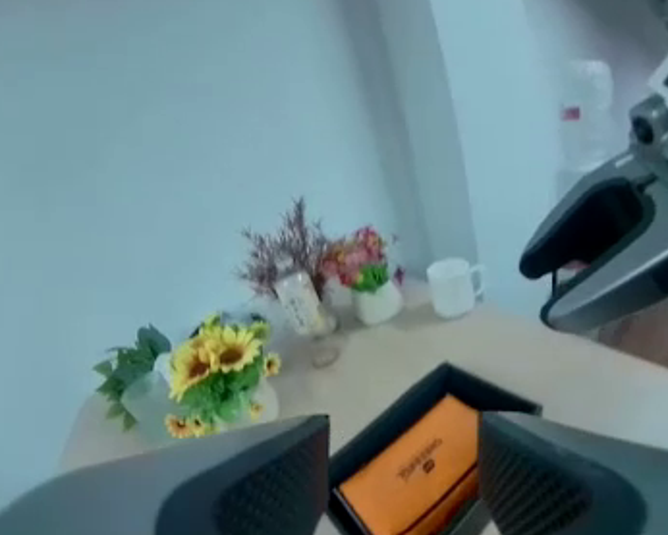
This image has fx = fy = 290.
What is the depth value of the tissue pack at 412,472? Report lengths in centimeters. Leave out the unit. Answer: 21.8
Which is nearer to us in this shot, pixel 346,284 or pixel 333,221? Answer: pixel 346,284
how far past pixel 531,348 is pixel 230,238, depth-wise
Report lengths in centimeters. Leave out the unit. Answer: 49.1
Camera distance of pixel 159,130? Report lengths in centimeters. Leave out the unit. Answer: 73.5
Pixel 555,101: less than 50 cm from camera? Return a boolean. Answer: False
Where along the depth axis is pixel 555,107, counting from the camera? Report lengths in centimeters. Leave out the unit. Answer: 100.2
